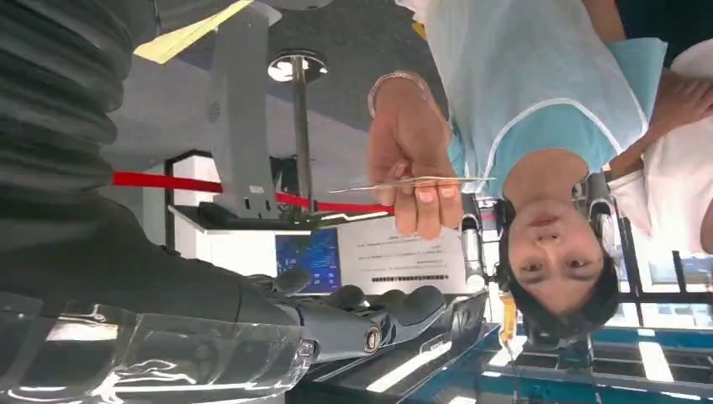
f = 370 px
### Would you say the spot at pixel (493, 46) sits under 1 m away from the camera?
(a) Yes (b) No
a

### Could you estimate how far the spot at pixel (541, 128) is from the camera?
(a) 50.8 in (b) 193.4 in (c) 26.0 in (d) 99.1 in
c

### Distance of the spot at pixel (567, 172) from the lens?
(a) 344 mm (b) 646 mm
b

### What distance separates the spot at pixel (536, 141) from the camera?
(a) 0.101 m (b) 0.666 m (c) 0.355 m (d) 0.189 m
b

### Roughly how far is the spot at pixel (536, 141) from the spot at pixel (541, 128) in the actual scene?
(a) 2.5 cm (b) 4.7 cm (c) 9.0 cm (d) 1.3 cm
a

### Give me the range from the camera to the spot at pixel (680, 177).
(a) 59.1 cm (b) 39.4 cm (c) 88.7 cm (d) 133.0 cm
c

